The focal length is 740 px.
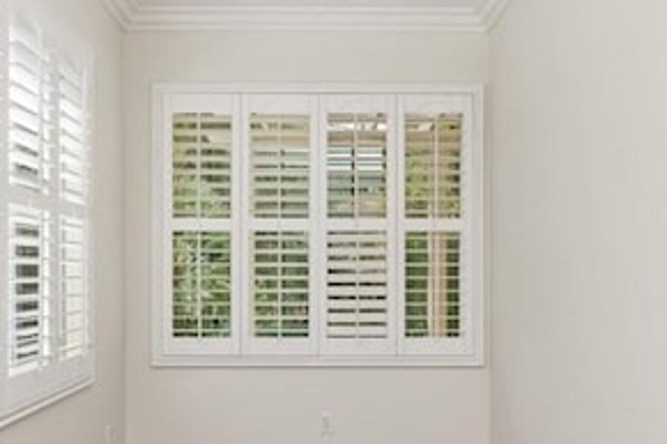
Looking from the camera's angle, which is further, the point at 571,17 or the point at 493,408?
the point at 493,408

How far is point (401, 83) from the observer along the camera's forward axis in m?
4.23

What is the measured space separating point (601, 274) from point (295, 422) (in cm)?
215

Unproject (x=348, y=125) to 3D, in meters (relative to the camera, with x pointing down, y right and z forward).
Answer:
(-0.53, 0.08, 4.20)

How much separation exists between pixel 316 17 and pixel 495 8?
965 millimetres

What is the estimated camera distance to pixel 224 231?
163 inches

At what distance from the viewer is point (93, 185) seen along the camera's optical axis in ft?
11.7

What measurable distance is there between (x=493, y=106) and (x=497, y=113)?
11 centimetres

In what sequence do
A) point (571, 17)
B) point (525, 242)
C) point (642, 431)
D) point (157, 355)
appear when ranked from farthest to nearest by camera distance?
point (157, 355) > point (525, 242) > point (571, 17) > point (642, 431)

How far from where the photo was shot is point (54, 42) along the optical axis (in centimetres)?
308

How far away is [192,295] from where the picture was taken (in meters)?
4.12

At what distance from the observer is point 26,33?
110 inches

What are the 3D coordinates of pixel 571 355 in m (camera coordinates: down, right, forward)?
(0.51, 0.90, 2.81)

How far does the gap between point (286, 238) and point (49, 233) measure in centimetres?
146

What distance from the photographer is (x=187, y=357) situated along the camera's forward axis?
4.10 m

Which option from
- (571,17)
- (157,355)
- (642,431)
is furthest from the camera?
(157,355)

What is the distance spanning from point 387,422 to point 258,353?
821mm

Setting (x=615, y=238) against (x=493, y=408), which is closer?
(x=615, y=238)

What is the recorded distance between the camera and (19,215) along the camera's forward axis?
8.84 ft

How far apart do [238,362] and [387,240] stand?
3.54 feet

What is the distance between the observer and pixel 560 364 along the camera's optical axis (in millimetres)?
2941

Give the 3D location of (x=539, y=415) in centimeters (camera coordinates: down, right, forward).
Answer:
(85, 90, 322)
